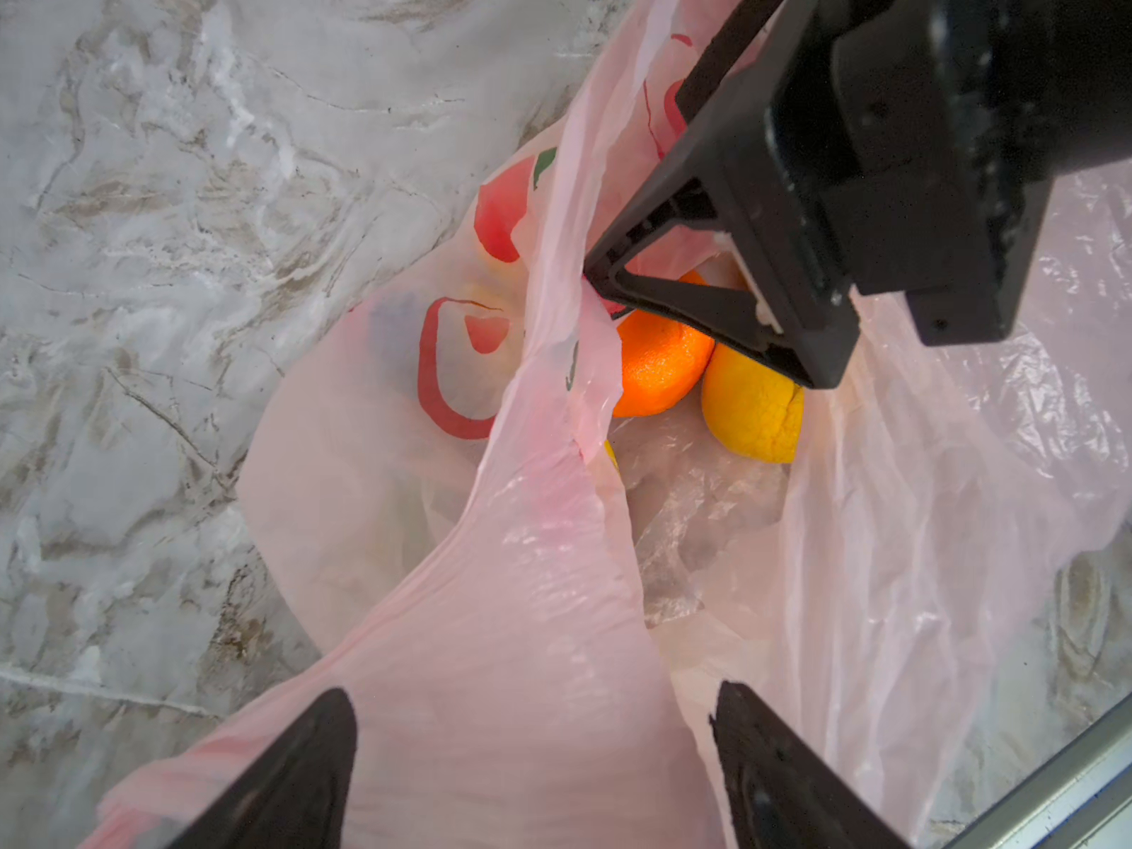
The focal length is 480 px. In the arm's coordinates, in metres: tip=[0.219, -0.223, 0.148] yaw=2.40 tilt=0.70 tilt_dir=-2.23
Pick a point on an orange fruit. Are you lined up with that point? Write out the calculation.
Orange fruit: at (666, 351)
Spot straight below the gripper: (552, 630)
Offset right in the picture ≈ 0.050 m
Offset up in the picture ≈ 0.108 m
Picture right, in the arm's axes = (cos(yaw), sin(yaw)) = (cos(2.40), sin(2.40)) = (-0.737, 0.675)
Picture up, in the arm's axes = (-sin(yaw), cos(yaw)) = (-0.675, -0.737)
Move = offset right × picture right + offset up × picture up = 0.050 × (-0.737, 0.675) + 0.108 × (-0.675, -0.737) = (-0.110, -0.046) m
Target = tip + move = (0.219, -0.223) + (-0.110, -0.046) = (0.109, -0.269) m
Length of the move = √((-0.110)² + (-0.046)²) = 0.119 m
Lined up (within 0.02 m)? 0.119 ≥ 0.02, so no
